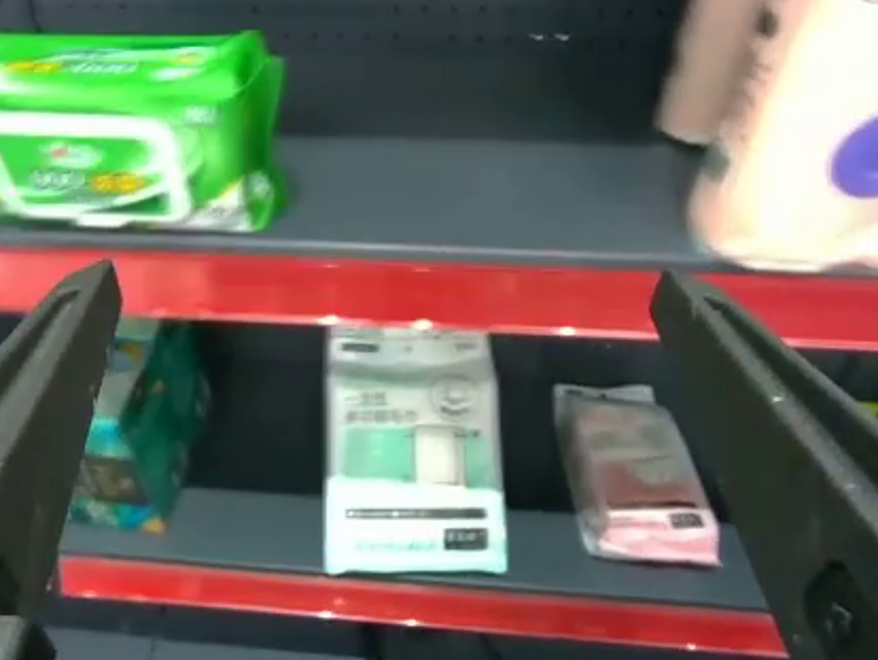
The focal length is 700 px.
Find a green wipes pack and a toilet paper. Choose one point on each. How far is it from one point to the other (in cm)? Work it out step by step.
Green wipes pack: pixel (85, 130), depth ≈ 35.5 cm
Toilet paper: pixel (859, 109), depth ≈ 32.0 cm
Gap in the image plane ≈ 36.7 cm
Depth gap = 35.5 - 32.0 = 3.5 cm
Straight-line distance = sqrt(gap in the image plane^2 + depth gap^2) = sqrt(36.7^2 + 3.5^2) = 36.9 cm
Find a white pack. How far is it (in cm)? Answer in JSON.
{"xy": [414, 448], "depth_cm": 66.0}
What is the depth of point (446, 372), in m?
0.688
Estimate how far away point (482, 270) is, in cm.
38.9
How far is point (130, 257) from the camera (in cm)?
39.8
